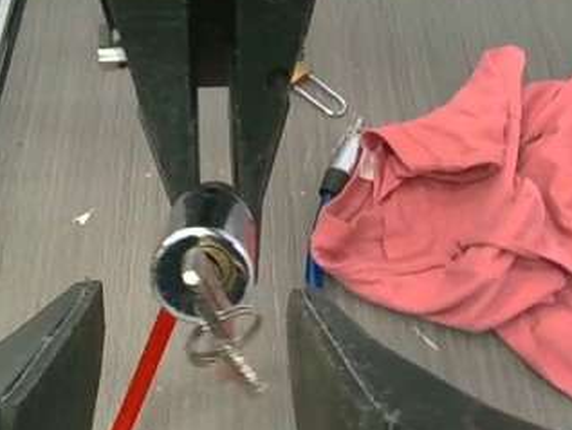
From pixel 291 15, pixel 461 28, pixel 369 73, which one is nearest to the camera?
pixel 291 15

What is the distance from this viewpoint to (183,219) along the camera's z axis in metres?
0.176

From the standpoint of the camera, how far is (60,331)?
10.8 cm

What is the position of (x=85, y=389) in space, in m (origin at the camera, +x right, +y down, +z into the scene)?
(-0.035, 0.031, 0.121)

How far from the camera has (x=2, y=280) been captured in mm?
550

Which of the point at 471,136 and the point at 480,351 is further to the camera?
the point at 471,136

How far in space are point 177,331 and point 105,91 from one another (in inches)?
10.45

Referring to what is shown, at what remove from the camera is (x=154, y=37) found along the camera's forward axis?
0.655 ft

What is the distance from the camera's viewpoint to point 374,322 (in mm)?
553

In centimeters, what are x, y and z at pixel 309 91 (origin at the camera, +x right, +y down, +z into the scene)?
(2.1, -11.8, 68.5)

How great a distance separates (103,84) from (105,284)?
0.224 m

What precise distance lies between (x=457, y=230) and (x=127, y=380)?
0.932ft

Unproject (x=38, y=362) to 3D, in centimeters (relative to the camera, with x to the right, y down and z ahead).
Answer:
(-3.4, 2.0, 9.5)

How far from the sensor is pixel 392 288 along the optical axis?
553 mm

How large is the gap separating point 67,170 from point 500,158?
0.364 metres

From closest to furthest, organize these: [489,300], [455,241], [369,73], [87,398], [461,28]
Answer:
[87,398] < [489,300] < [455,241] < [369,73] < [461,28]

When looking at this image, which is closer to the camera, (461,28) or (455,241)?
(455,241)

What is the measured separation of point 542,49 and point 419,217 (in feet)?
0.857

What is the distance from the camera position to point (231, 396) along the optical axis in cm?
51.1

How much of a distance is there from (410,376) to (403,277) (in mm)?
474

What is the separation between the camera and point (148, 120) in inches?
8.73

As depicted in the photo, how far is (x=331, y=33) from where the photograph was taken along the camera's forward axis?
0.736 metres

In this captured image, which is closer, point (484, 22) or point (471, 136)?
point (471, 136)
